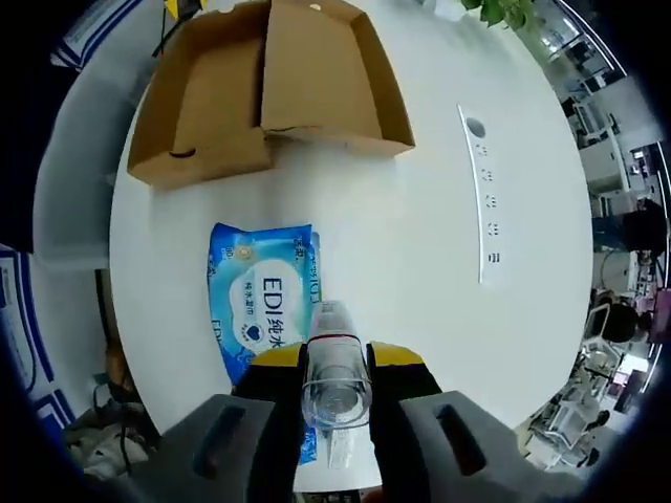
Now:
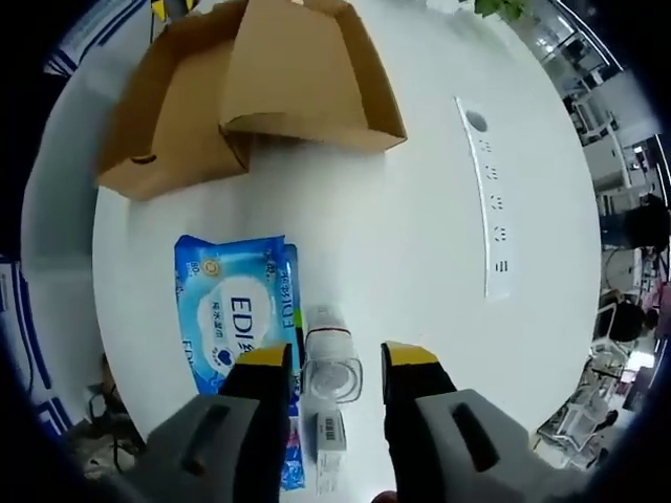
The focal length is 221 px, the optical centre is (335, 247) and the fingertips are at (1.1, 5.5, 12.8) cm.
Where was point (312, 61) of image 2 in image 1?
[333, 71]
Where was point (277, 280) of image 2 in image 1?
[306, 262]
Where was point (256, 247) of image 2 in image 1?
[287, 234]
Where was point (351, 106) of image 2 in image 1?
[368, 117]
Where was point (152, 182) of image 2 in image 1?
[184, 174]
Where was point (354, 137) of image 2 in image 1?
[369, 145]
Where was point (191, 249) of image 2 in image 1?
[226, 236]
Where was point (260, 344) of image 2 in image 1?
[288, 319]
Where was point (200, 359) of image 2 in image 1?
[229, 337]
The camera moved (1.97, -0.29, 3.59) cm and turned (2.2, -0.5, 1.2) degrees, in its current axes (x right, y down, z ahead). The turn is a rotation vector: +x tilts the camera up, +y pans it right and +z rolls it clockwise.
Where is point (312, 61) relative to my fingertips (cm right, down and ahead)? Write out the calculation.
In image 1: (333, 71)
Lens distortion: too large to triangulate
Depth: about 17.7 cm
Right of the camera: about -2.5 cm
Down from the camera: about -20.4 cm
Offset = (right, down, depth) - fingertips = (-2.5, -20.4, 17.7) - (1.1, 5.5, 12.8) = (-3.6, -25.9, 4.9) cm
Is that point where the fingertips would close? no
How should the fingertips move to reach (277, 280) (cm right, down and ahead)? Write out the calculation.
In image 1: (306, 262)
Lens distortion: small
Without the rotation = (306, 262) rotated by (-2.2, 0.5, -1.2) degrees = (308, 271)
Shift in x = 308 - 277 = 31 px
Pixels from centre = 308 - 335 = -27 px
Depth = (focal length * move right - pixels from centre * move ahead) / shift = (221 * 1.97 - (-27) * 3.59) / 31 = (435.37 - (-96.93)) / 31 = 532.3 / 31 = 17.2 cm
Right of the camera: about -4.7 cm
Down from the camera: about 2.6 cm
Offset = (right, down, depth) - fingertips = (-4.7, 2.6, 17.2) - (1.1, 5.5, 12.8) = (-5.8, -2.9, 4.4) cm
Is that point where the fingertips would close? no
